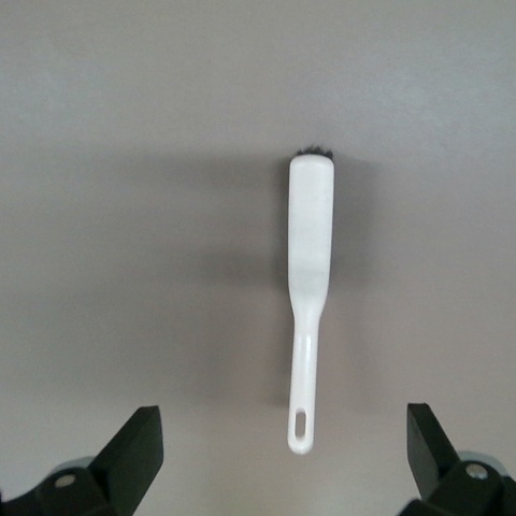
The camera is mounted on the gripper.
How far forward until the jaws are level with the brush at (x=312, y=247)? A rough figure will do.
Something like 23 centimetres.
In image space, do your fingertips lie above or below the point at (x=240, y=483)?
The fingertips appear above the point at (x=240, y=483) in the picture.
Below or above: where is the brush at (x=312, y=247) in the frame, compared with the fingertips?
The brush at (x=312, y=247) appears above the fingertips in the frame.
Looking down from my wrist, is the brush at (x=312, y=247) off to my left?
No.
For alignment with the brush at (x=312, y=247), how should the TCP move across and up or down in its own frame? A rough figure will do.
It's 1 centimetre right and 4 centimetres up.
